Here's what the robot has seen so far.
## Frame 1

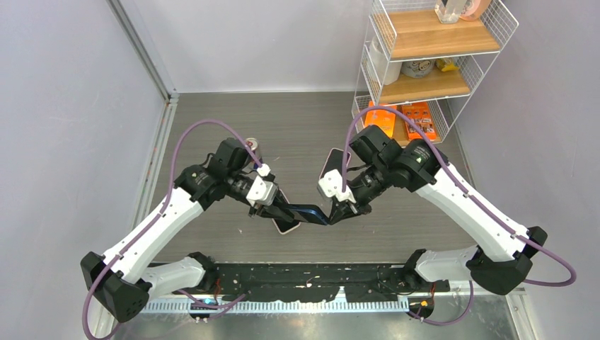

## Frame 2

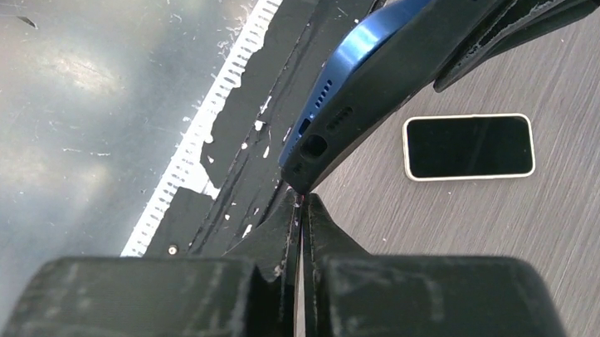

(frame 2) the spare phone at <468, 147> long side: 0.15 m.
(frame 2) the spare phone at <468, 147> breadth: 0.08 m.
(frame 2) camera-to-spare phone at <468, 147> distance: 0.42 m.
